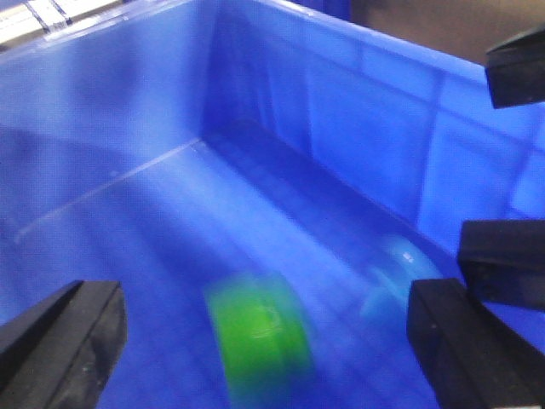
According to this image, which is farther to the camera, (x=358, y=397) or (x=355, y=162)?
(x=355, y=162)

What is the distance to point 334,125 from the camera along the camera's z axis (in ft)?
1.234

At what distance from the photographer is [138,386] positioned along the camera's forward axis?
29.8 cm

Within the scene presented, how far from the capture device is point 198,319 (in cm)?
32.7

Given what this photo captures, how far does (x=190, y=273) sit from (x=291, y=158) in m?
0.158

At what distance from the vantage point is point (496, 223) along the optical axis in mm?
103

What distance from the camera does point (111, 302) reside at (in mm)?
100

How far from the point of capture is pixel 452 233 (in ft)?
1.056

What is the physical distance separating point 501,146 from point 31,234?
405mm

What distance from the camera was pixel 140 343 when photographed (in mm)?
320

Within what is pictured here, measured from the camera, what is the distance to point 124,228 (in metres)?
0.401

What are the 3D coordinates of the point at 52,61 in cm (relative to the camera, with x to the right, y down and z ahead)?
(-18.2, -10.9, 37.0)

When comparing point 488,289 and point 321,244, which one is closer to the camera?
point 488,289

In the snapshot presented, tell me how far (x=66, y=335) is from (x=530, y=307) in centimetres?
9.9

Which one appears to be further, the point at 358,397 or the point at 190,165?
the point at 190,165

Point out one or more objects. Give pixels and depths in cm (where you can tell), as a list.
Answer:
- blurred light-blue block [396,276]
- blue bin [358,95]: 33.2 cm

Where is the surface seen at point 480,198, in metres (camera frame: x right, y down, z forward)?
(0.147, 0.008, 0.285)

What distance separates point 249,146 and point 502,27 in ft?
0.923
